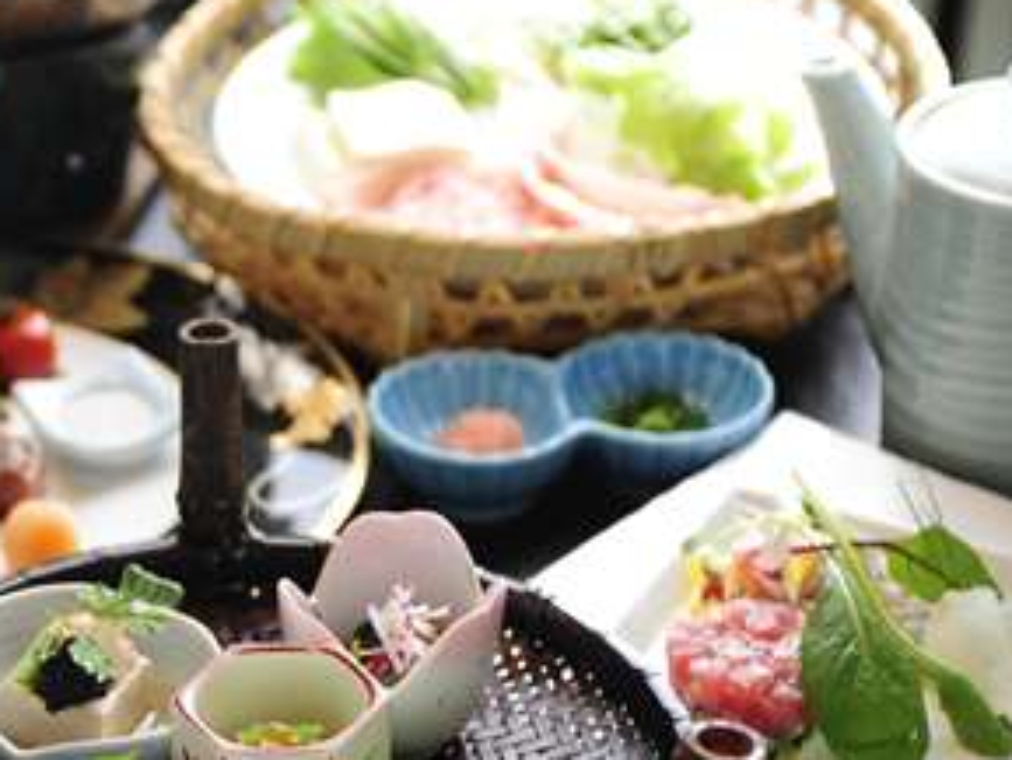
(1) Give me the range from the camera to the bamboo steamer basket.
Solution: 1.36 m.
